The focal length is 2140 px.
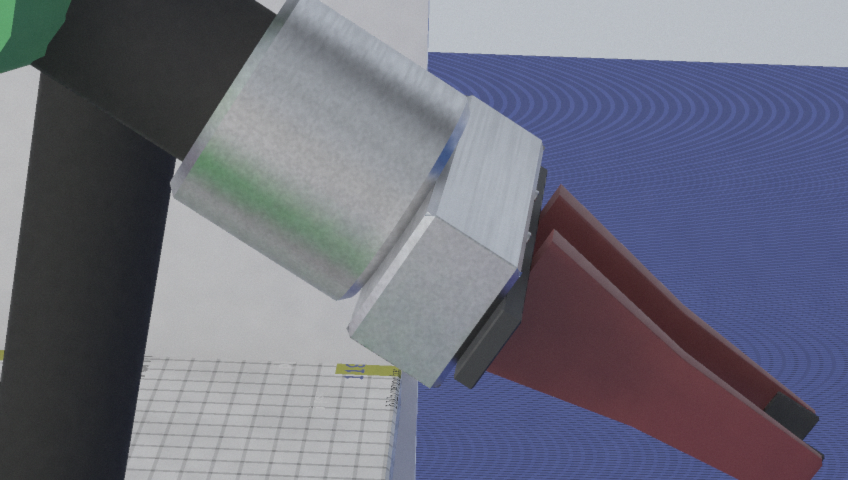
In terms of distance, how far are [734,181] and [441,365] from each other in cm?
363.0

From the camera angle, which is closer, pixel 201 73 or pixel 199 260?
pixel 201 73

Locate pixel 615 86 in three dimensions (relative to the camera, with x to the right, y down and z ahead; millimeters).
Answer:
(428, -343, 4780)

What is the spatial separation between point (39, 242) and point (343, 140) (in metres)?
0.188

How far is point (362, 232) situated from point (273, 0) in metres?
0.726

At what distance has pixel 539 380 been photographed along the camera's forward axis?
1.927ft

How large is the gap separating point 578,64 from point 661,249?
1287 mm

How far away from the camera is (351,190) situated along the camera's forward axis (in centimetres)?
56.2

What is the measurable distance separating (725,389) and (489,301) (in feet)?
0.264

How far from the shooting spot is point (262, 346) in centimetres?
134.6

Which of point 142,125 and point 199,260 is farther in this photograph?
point 199,260

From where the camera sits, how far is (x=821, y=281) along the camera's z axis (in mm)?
3612

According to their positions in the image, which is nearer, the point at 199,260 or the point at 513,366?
the point at 513,366

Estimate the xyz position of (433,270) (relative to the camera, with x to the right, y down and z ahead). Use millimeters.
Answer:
(2, 8, 546)

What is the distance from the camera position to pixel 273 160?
22.08 inches

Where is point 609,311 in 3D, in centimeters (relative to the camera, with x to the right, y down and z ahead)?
(5.0, 1.9, 57.8)

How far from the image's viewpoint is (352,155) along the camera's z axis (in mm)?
561

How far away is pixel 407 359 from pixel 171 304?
0.799 metres

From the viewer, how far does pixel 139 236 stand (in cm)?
71.4

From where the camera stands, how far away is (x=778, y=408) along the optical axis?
24.37 inches

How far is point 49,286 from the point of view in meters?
0.716
